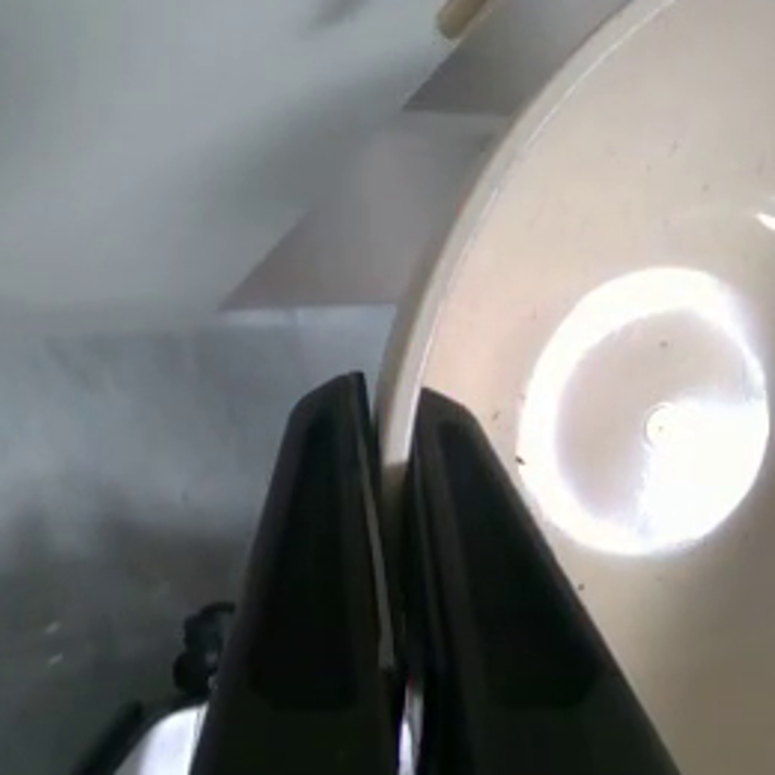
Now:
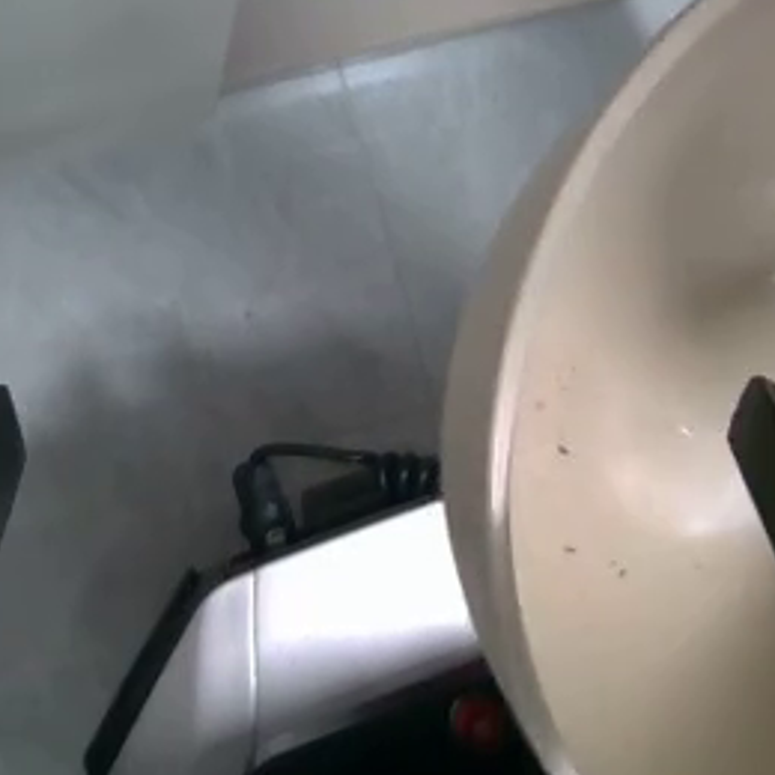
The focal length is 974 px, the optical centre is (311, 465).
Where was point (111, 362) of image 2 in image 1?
[59, 513]
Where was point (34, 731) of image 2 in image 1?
out of view
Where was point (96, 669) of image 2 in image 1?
out of view
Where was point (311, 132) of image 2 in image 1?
[263, 353]
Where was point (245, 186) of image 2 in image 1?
[202, 385]
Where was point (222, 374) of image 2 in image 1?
[153, 543]
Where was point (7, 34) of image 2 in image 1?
[98, 234]
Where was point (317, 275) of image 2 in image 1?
[249, 472]
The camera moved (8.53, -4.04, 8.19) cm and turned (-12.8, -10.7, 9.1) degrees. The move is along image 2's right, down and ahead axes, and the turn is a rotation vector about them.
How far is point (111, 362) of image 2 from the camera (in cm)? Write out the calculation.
Same point in image 1: (59, 513)
Lens distortion: small
With the camera's turn undone = (59, 513) rotated by (12.8, 10.7, -9.1) degrees = (238, 320)
Disparity in x = 238 − 111 = 127 px
Pixels from centre = 238 − 311 = -73 px
Depth = (focal length × move right − pixels from centre × move ahead) ÷ disparity = (974 × 8.53 − (-73) × 8.19) ÷ 127 = (8308.22 − (-597.87)) ÷ 127 = 8906.09 ÷ 127 = 70.1 cm
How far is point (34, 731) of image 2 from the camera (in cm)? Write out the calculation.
Same point in image 1: out of view, so can't triangulate
Depth by eye ≈ 71.1 cm
